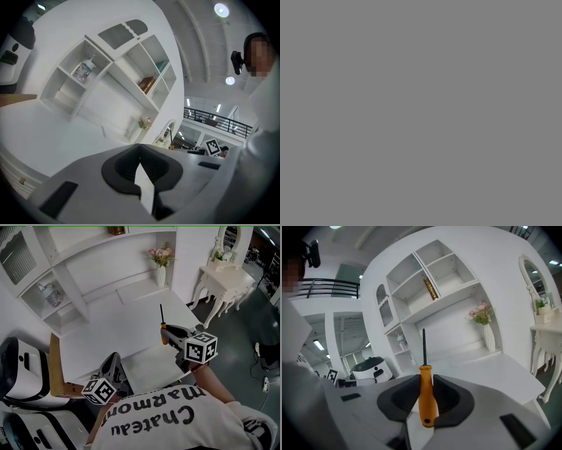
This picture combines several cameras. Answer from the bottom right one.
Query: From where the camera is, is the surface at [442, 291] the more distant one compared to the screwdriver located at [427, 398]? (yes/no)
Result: Yes.
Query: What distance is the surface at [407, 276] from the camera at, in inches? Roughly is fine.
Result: 29 in.
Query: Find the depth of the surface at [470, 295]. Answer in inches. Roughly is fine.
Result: 19 in.
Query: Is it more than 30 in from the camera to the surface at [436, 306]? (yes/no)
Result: No.
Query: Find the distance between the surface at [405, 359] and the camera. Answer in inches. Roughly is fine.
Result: 34 in.
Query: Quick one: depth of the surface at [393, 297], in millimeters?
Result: 643 mm.
